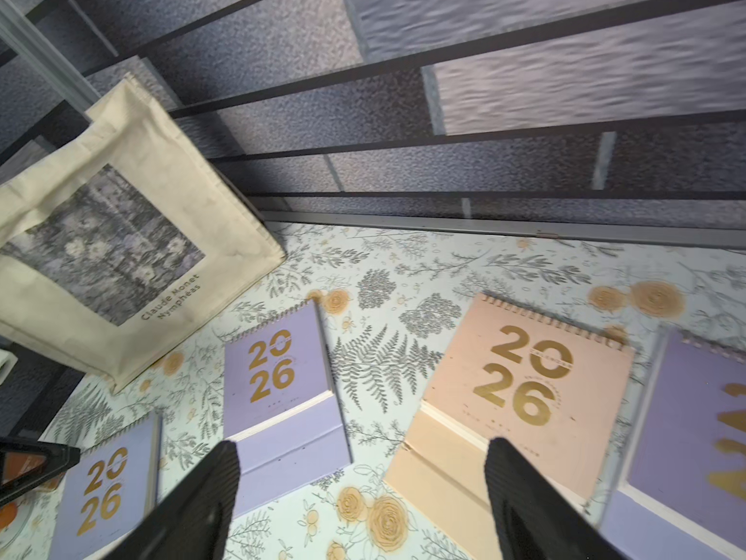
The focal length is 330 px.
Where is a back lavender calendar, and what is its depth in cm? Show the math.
Pixel: (283, 425)
Endpoints: (256, 328), (293, 489)
Span in pixels = √((293 - 256)² + (489 - 328)²) = 165 px
Real span ≈ 20.5 cm
Distance from the camera = focal length · real span / span in pixels = 330 · 20.5 / 165 = 41.0 cm
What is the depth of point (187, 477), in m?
0.079
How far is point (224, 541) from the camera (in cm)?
8.8
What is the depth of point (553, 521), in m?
0.064
